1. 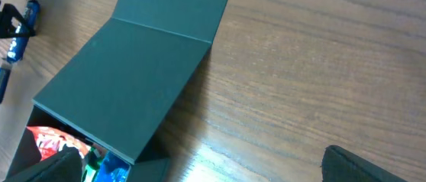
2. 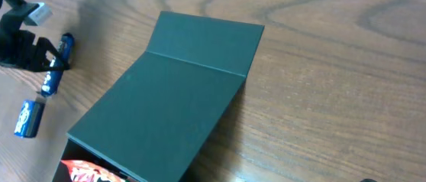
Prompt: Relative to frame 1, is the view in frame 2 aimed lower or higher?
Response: Higher

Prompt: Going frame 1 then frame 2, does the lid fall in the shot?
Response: Yes

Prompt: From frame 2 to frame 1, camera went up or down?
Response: Down

